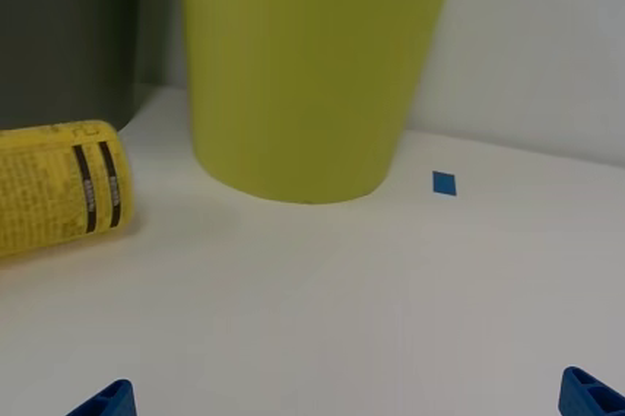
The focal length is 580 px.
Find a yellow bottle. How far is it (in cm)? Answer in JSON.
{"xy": [44, 186], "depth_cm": 28.7}
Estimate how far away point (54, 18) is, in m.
0.36
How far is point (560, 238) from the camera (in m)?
0.42
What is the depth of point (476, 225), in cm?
42.1
